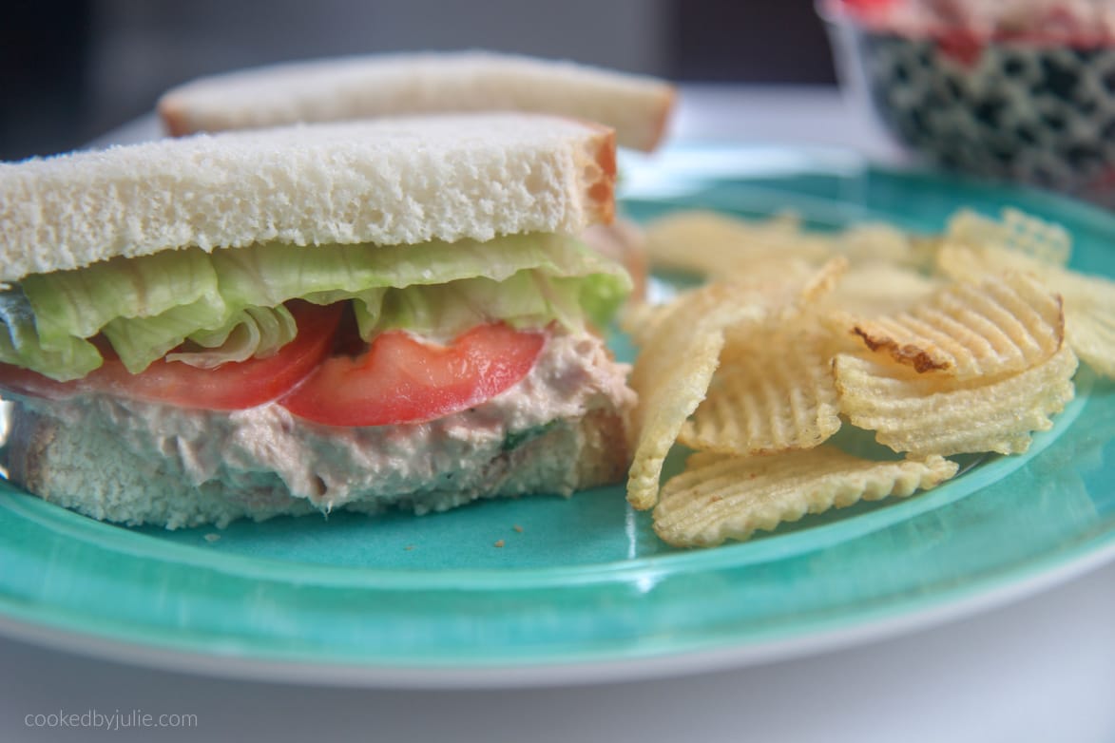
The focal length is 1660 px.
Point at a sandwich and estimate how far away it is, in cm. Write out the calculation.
Location: (419, 91)
Edges: (161, 101), (674, 91)
Size in the image = sqrt((674 - 161)^2 + (101 - 91)^2) = 513 px
Real size ≈ 12.8 cm
Depth = focal length * real size / size in the image = 1660 * 12.8 / 513 = 41.4 cm
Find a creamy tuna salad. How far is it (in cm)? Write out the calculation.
Location: (356, 456)
Edges: (58, 433), (624, 415)
Size in the image = sqrt((624 - 58)^2 + (433 - 415)^2) = 566 px
Real size ≈ 10.0 cm
Depth = focal length * real size / size in the image = 1660 * 10.0 / 566 = 29.3 cm
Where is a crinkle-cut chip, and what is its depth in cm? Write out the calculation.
Location: (778, 491)
Edges: (653, 514), (954, 463)
Size in the image = sqrt((954 - 653)^2 + (514 - 463)^2) = 305 px
Real size ≈ 5.0 cm
Depth = focal length * real size / size in the image = 1660 * 5.0 / 305 = 27.2 cm
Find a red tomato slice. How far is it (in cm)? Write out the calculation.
Location: (414, 376)
Edges: (278, 403), (540, 350)
Size in the image = sqrt((540 - 278)^2 + (403 - 350)^2) = 267 px
Real size ≈ 4.7 cm
Depth = focal length * real size / size in the image = 1660 * 4.7 / 267 = 29.2 cm
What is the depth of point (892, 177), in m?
0.479
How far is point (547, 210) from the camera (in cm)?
29.6
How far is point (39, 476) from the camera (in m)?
0.288
